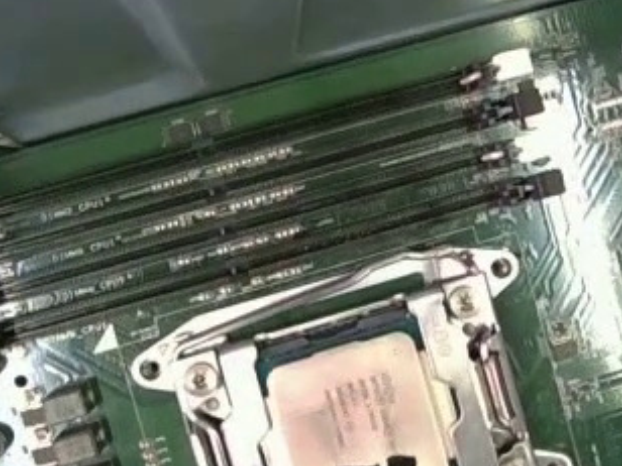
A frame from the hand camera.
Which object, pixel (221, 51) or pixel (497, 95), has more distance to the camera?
Pixel (497, 95).
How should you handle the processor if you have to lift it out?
Gently, by its edges, without touching the contacts.
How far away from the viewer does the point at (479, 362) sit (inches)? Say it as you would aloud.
Eight inches.
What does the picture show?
It shows a close view of a green circuit board with a processor in a metal socket frame, next to a row of long dark memory slots.
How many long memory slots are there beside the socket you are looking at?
There are four memory slots.
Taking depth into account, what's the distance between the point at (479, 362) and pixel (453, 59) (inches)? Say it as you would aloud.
Three inches.
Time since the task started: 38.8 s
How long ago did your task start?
Your task started 38.8 seconds ago.
